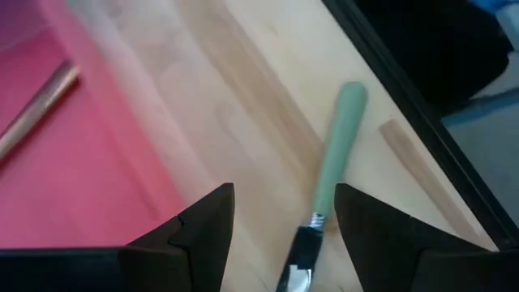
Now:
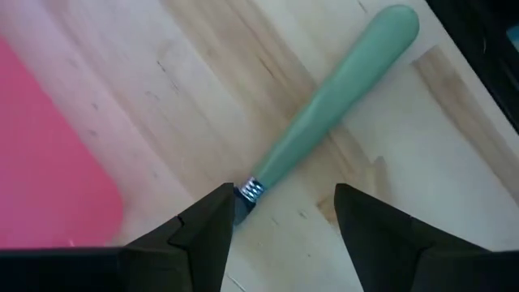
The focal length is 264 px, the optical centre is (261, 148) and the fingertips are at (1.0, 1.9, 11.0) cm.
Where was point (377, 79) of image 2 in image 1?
[354, 136]
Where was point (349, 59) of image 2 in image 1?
[339, 124]
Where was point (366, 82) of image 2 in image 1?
[349, 139]
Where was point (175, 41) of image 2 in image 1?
[228, 101]
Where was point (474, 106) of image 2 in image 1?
[420, 160]
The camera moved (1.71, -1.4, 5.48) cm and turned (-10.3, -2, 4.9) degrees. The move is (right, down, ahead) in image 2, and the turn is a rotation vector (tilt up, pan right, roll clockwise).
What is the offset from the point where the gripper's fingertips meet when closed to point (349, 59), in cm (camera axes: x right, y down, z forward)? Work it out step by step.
Same point in image 1: (339, 124)
Lens distortion: small
Corrected for the turn = (339, 124) rotated by (10.3, 2, -4.9) degrees = (348, 67)
Disparity in y = 67 - 59 = 8 px, too small to triangulate
Estimated depth ~ 10.7 cm
Right of the camera = (x - centre x) * depth / focal length = (349 - 261) * 10.7 / 264 = 3.6 cm
Down from the camera = (y - centre y) * depth / focal length = (59 - 148) * 10.7 / 264 = -3.6 cm
From the fingertips = (right, down, depth) - fingertips = (3.6, -3.6, 10.7) - (1.0, 1.9, 11.0) = (2.6, -5.5, -0.3) cm
Between the fingers? no
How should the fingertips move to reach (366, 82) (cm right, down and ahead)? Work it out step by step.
Same point in image 1: (349, 139)
Lens distortion: small
Corrected for the turn = (349, 139) rotated by (10.3, 2, -4.9) degrees = (359, 82)
Disparity in x = 359 - 366 = -7 px, too small to triangulate
Estimated depth ~ 10.7 cm
Right of the camera = (x - centre x) * depth / focal length = (366 - 261) * 10.7 / 264 = 4.3 cm
Down from the camera = (y - centre y) * depth / focal length = (82 - 148) * 10.7 / 264 = -2.7 cm
From the fingertips = (right, down, depth) - fingertips = (4.3, -2.7, 10.7) - (1.0, 1.9, 11.0) = (3.3, -4.6, -0.3) cm
Between the fingers? no
